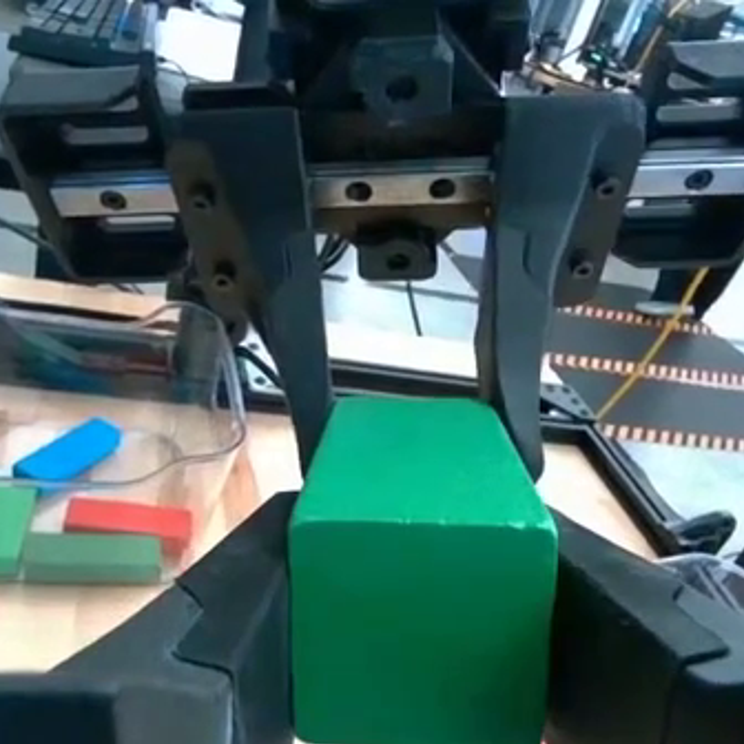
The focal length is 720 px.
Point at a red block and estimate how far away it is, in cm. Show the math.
Position in the image: (98, 517)
Edges: (70, 507), (188, 535)
Span in pixels = sqrt((188 - 70)^2 + (535 - 507)^2) = 121 px
Real span: about 7.3 cm
Depth = focal length * real span / span in pixels = 720 * 7.3 / 121 = 43.4 cm
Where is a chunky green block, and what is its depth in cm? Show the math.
Position in the image: (424, 539)
Edges: (289, 565), (554, 581)
Span in pixels = sqrt((554 - 289)^2 + (581 - 565)^2) = 265 px
Real span: about 3.0 cm
Depth = focal length * real span / span in pixels = 720 * 3.0 / 265 = 8.2 cm
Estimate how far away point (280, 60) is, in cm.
17.5
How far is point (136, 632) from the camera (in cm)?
6.6
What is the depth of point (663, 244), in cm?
19.9
